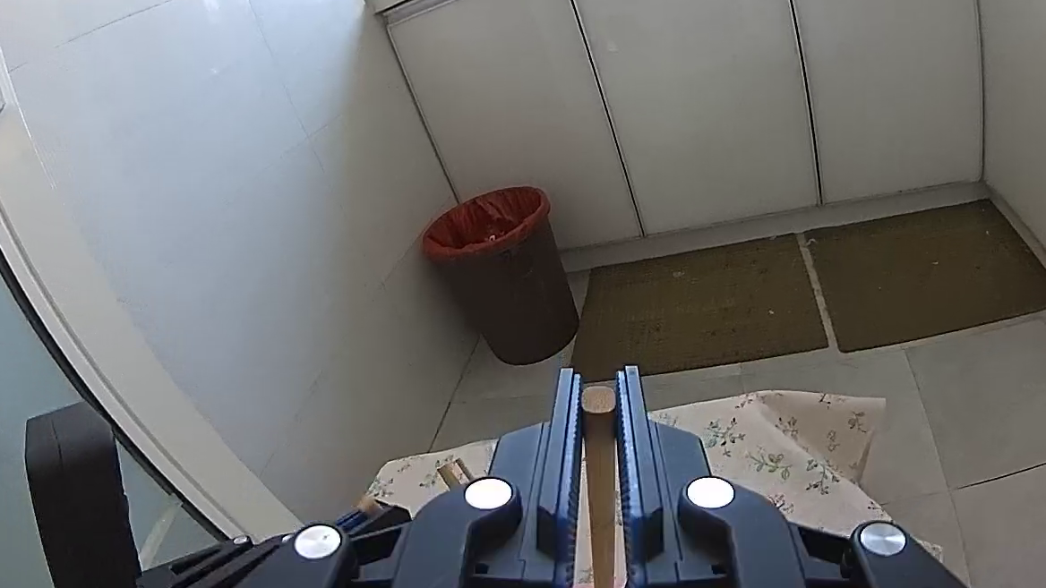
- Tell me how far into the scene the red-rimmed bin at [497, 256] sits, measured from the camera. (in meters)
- Close to 0.970 m.
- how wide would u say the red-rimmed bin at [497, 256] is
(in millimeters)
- It's about 221 mm across.
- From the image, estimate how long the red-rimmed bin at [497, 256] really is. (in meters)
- Somewhere around 0.370 m.
